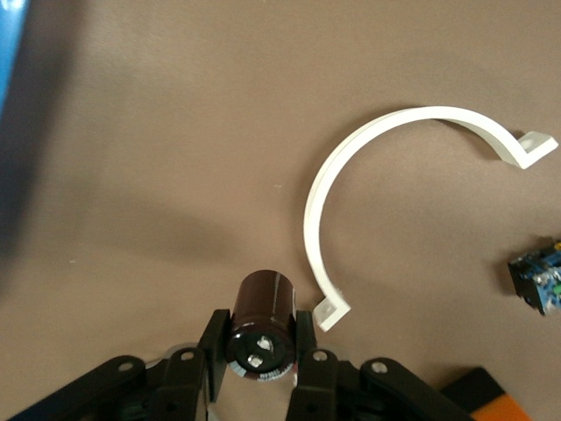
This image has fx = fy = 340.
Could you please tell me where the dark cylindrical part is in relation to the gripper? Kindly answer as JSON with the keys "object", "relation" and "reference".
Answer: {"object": "dark cylindrical part", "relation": "between", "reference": "gripper fingers"}
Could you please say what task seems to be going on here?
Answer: The gripper seems to be picking up or holding a small cylindrical part over a brown surface.
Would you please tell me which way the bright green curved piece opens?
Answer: The curved piece is actually white; it opens toward the lower right.
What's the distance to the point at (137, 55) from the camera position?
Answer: 209 millimeters
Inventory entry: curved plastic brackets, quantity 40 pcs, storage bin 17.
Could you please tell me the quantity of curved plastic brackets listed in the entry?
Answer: 40 pcs
